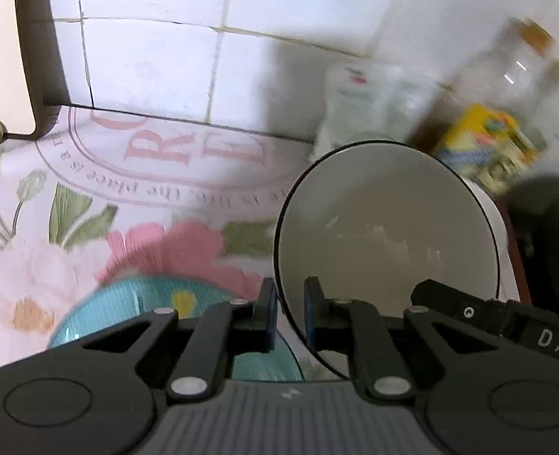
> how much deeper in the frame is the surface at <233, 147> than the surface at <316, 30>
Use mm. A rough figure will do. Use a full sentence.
Relative to the camera, the surface at <233, 147> is deeper than the surface at <316, 30> by 97 mm.
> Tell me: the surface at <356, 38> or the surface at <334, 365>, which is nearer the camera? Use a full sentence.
Between the surface at <334, 365> and the surface at <356, 38>, the nearer to the camera turns out to be the surface at <334, 365>.
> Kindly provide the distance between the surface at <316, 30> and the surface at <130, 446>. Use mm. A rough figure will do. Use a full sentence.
The Euclidean distance from the surface at <316, 30> to the surface at <130, 446> measures 342 mm.
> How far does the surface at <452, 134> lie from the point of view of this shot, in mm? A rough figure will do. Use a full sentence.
From the viewpoint of this photo, the surface at <452, 134> is 337 mm away.
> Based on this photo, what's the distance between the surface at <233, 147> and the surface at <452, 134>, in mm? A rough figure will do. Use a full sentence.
The surface at <233, 147> and the surface at <452, 134> sit about 249 mm from each other.
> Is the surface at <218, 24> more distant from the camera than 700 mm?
Nope
